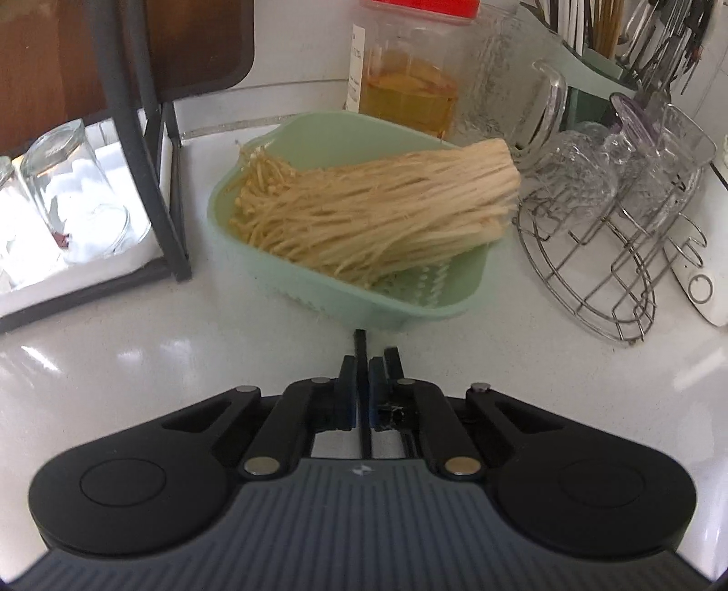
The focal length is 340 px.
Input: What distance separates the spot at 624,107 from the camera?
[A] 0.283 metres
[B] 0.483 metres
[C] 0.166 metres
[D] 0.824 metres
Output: [C] 0.166 metres
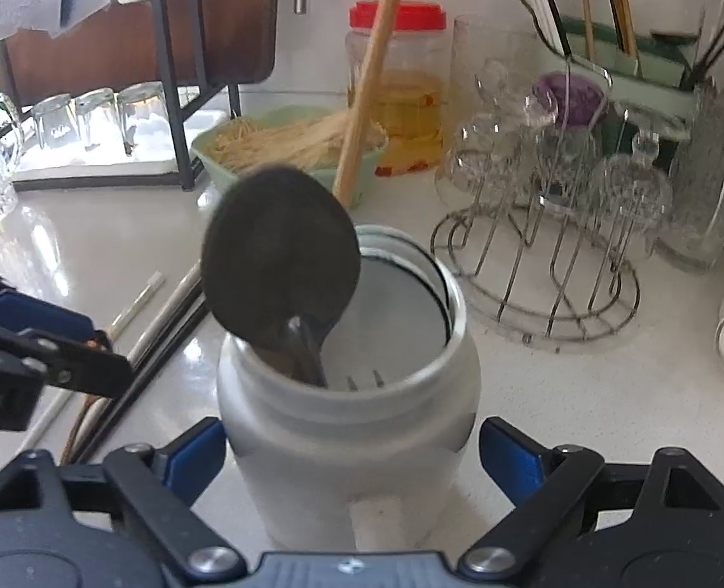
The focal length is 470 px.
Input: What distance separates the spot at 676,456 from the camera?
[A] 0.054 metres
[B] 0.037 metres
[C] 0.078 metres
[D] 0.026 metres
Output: [C] 0.078 metres
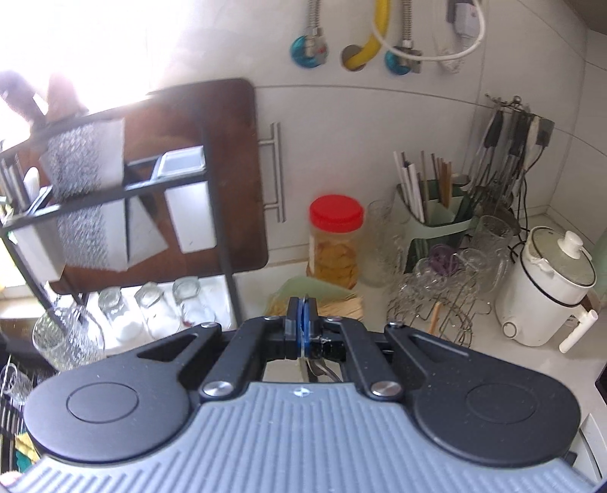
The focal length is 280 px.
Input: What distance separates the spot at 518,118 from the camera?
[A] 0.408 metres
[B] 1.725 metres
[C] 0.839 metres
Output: [A] 0.408 metres
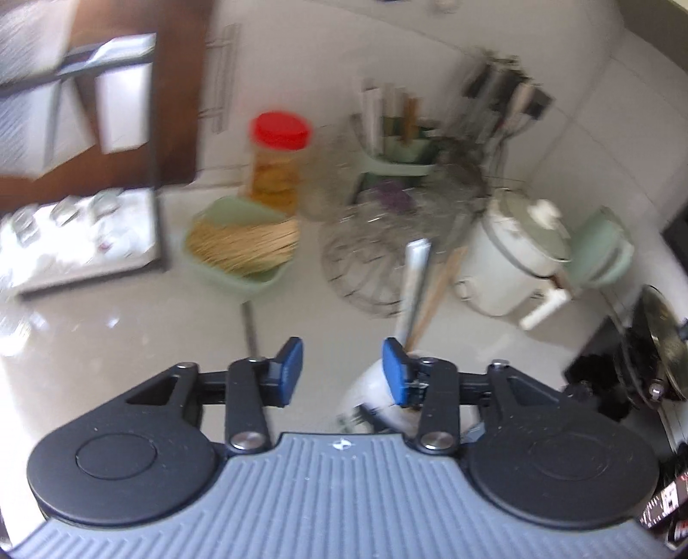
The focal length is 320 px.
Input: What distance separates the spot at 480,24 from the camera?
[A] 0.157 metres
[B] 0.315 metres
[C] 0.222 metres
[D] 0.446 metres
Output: [D] 0.446 metres
